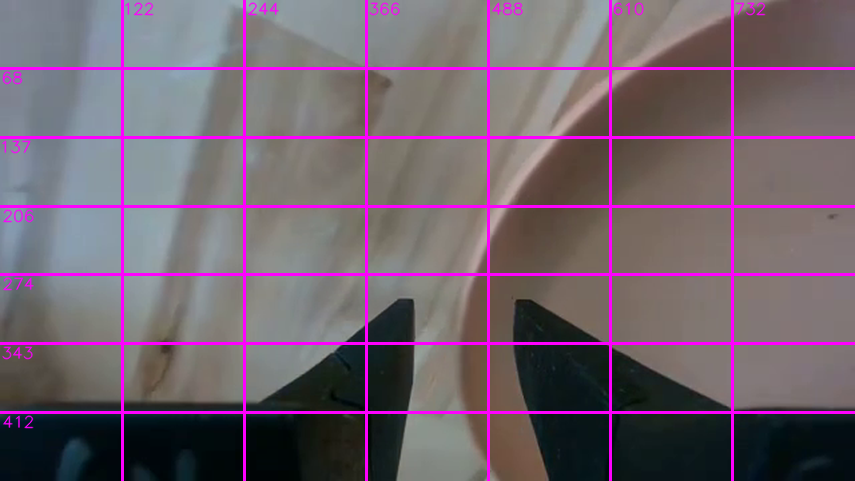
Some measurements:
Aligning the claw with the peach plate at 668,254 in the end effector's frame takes 7 centimetres right and 1 centimetre up.
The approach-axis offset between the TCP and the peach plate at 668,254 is 3 centimetres.
